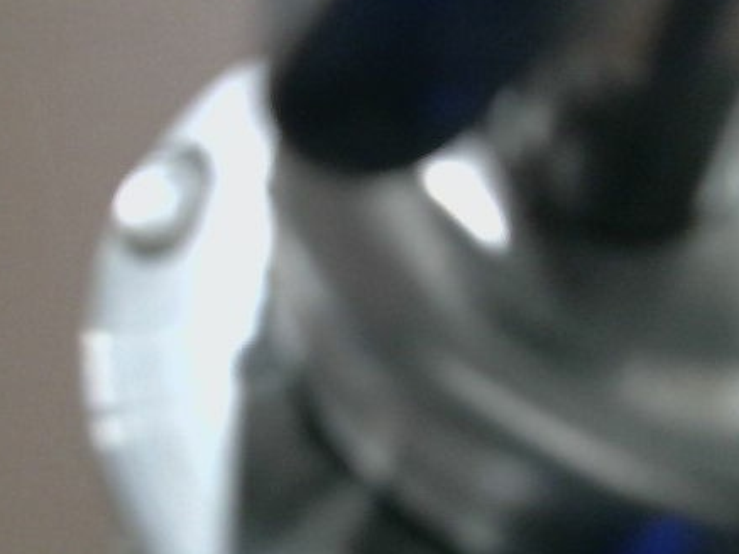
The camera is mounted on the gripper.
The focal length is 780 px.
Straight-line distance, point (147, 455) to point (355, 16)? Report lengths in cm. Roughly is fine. Approximately 8 cm.
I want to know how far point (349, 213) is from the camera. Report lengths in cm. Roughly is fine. It's about 16 cm away.
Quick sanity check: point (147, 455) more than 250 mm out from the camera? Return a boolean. False
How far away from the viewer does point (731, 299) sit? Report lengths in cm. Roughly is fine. 14 cm from the camera.
